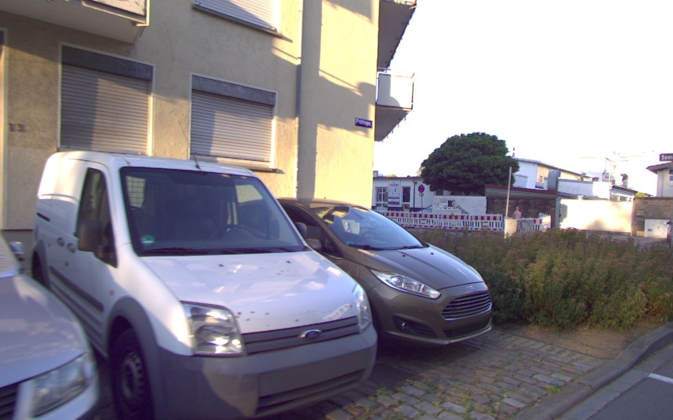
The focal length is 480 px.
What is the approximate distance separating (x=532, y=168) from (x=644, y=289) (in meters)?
52.6

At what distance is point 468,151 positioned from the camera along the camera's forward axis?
3649 cm

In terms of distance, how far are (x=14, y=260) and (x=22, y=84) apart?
5506 millimetres

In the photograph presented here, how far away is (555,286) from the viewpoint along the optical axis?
6.05m

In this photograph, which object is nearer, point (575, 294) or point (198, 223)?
point (198, 223)

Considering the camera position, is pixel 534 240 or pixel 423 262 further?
pixel 534 240

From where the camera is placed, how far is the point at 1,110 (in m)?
6.89

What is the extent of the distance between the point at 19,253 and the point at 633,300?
6432mm

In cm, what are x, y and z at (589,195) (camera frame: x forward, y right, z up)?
(3640, 1852, 106)

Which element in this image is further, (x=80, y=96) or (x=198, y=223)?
(x=80, y=96)

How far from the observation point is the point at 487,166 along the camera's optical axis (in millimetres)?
35635

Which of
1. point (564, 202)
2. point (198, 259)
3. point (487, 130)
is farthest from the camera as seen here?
point (487, 130)

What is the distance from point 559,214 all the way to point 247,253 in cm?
3216

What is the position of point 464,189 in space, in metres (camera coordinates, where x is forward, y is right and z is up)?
(39.70, 10.32, 1.63)

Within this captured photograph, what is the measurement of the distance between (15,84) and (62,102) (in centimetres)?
70

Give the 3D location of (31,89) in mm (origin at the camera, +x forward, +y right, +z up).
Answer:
(7010, -4651, 1771)

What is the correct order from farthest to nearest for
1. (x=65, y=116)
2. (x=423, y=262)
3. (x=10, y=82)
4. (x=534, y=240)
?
1. (x=534, y=240)
2. (x=65, y=116)
3. (x=10, y=82)
4. (x=423, y=262)

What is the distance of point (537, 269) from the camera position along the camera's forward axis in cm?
620

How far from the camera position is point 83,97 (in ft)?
25.1

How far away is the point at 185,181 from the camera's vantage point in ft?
12.7

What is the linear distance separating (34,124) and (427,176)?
34.7 metres

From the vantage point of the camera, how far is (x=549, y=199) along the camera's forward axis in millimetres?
32183

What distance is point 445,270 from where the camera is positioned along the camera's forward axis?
467 cm
